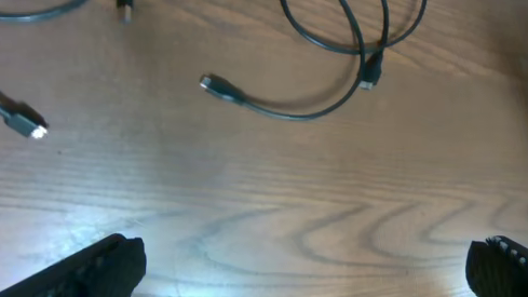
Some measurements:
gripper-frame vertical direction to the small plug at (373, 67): Down.
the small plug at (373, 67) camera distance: 422 mm.
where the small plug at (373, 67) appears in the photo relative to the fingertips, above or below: Above.
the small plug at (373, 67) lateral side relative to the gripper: Right.
